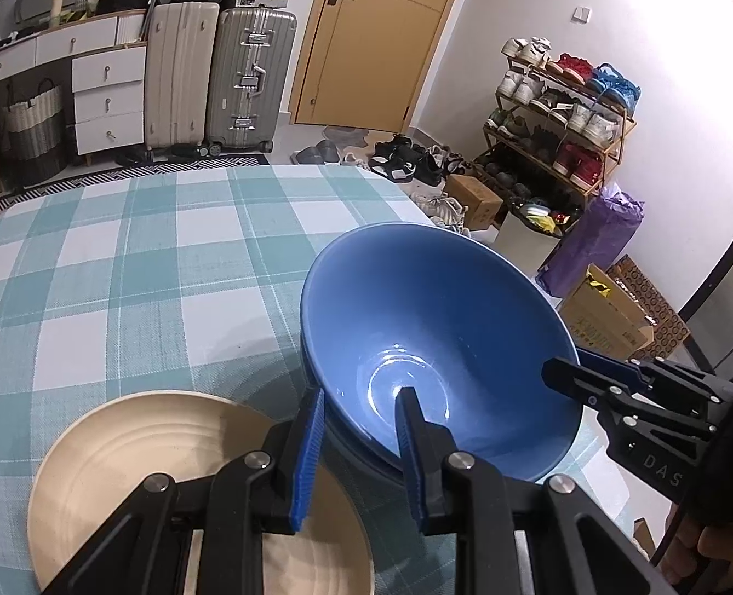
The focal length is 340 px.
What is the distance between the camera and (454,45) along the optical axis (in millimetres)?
2115

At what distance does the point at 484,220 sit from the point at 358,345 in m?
1.749

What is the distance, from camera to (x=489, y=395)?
0.233m

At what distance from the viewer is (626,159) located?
1336 millimetres

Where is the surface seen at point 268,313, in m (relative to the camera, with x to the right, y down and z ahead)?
(-0.106, 0.017, 0.353)

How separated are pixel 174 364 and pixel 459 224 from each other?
5.105 ft

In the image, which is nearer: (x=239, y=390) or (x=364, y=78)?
(x=239, y=390)

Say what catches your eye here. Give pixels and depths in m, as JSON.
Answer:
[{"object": "checked tablecloth", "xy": [121, 271], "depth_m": 0.326}, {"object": "blue bowl", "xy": [423, 315], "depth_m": 0.267}, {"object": "beige plate", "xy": [110, 485], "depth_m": 0.167}]

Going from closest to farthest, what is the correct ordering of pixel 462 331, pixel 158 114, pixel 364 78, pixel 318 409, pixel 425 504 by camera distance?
pixel 425 504 → pixel 318 409 → pixel 462 331 → pixel 158 114 → pixel 364 78

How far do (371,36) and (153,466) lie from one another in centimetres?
262.9

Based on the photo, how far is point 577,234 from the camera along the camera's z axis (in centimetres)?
144.4

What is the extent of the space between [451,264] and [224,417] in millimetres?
214

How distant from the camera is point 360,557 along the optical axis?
176 millimetres

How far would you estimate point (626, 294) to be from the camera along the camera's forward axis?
1.144 meters

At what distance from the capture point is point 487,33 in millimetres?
1830

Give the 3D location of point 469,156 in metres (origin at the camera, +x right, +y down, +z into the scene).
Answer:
(0.796, -1.088, 2.332)

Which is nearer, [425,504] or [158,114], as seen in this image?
[425,504]

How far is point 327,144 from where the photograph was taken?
1.905 m
